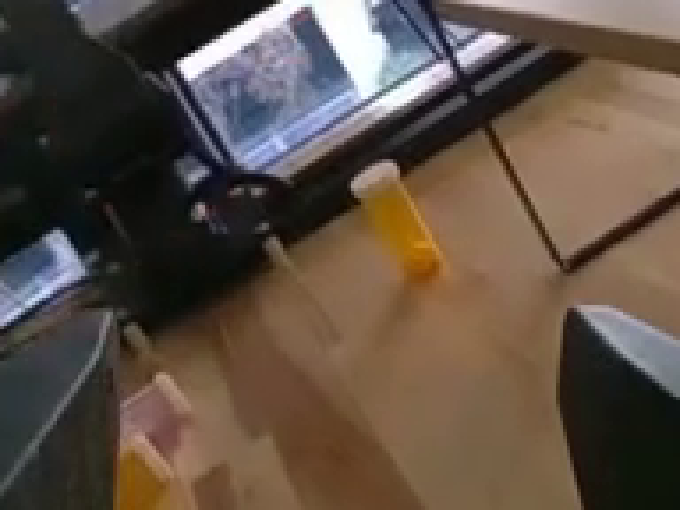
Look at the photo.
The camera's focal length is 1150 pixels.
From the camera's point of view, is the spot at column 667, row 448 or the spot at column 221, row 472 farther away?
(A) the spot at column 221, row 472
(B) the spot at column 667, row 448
(A)
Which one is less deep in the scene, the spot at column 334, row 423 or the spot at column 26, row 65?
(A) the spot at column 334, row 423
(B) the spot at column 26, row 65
(A)
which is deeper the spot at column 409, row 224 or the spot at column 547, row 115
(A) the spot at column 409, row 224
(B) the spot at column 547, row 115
(B)
